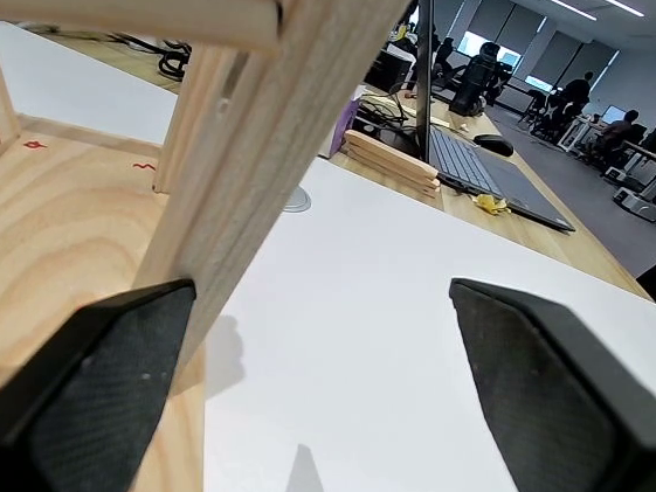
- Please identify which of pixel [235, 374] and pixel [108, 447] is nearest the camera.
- pixel [108, 447]
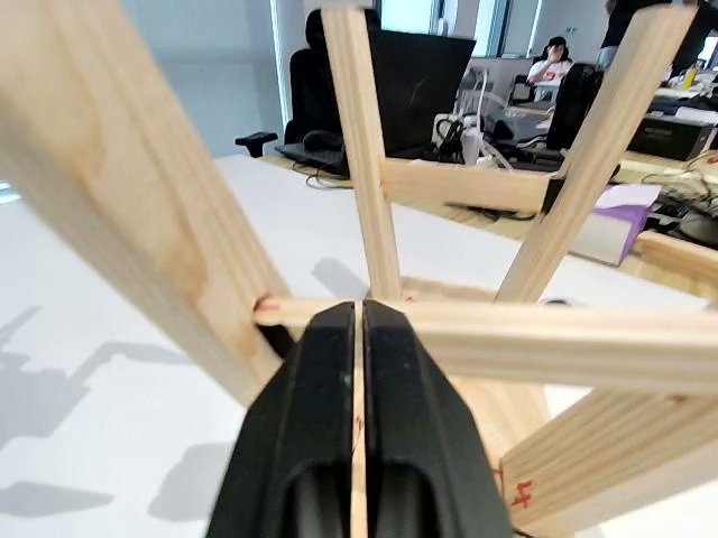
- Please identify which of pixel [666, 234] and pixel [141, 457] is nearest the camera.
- pixel [141, 457]
